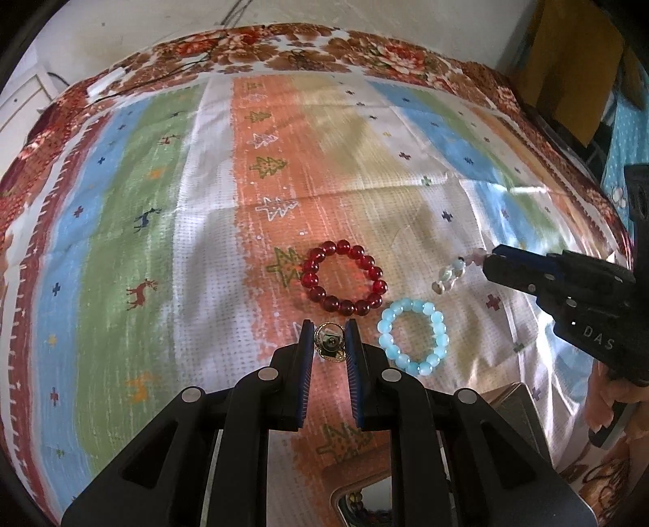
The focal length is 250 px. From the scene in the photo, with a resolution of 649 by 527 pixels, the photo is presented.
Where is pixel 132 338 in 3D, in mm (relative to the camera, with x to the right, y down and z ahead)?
(-162, 58, 153)

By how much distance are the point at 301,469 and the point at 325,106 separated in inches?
19.35

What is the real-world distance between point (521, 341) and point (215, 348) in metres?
0.292

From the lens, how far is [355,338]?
10.1 cm

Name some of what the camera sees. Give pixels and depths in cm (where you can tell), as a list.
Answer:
- bed cover [202,243]: 21.0 cm
- red bracelet [344,282]
- small ring [329,341]
- box [365,503]

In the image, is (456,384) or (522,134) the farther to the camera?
(522,134)

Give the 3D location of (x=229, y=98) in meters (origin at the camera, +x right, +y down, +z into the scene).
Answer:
(-0.181, -0.310, 0.353)

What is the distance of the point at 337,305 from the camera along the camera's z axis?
7.87 inches

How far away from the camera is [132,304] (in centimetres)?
16.7

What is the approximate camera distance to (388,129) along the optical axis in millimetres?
362

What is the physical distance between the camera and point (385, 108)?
1.345 ft

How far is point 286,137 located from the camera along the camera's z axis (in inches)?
12.19

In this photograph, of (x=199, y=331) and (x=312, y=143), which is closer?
(x=199, y=331)

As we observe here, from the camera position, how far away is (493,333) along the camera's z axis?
20.8 cm

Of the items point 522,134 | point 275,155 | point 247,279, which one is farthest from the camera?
point 522,134

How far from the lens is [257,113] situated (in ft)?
1.104

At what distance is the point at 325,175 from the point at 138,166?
26.1 cm

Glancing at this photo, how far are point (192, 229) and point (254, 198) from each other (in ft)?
0.241
